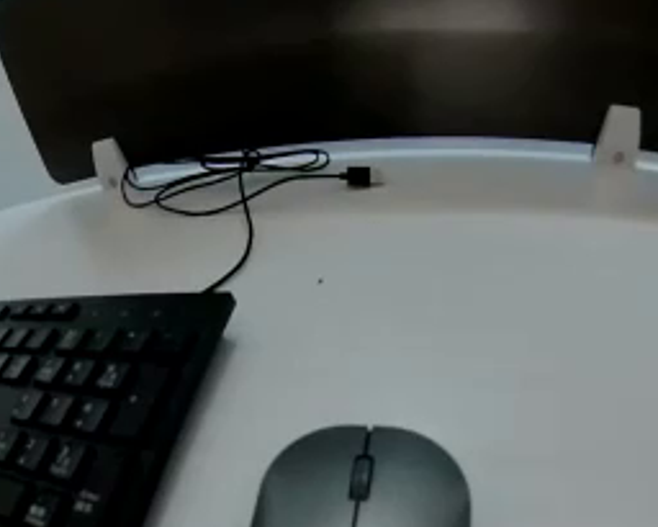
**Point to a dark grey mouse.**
[345, 494]

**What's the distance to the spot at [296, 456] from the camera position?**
I'd say 0.099 m.

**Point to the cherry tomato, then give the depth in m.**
The camera can't see the cherry tomato from here.

